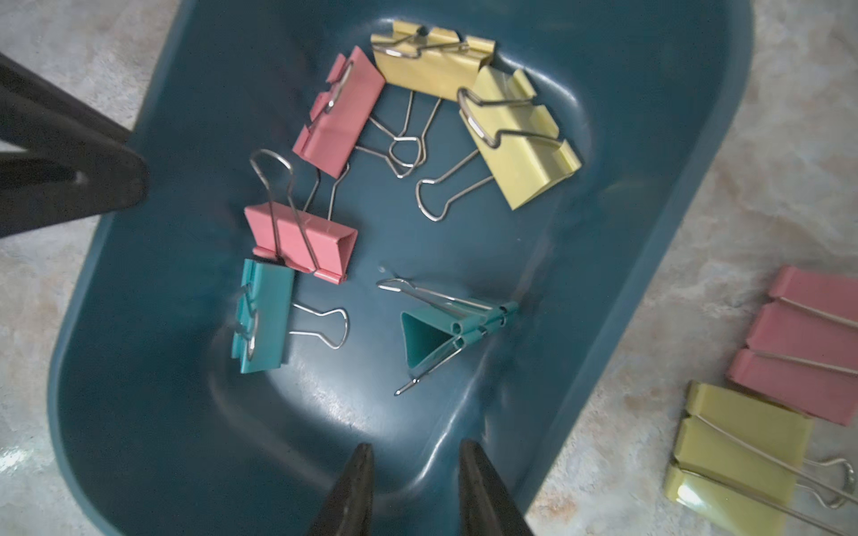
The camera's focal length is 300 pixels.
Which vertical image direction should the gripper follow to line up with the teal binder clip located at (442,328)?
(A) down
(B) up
B
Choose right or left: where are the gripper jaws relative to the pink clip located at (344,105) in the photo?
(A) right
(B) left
A
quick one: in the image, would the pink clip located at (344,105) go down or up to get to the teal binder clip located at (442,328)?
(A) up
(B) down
B
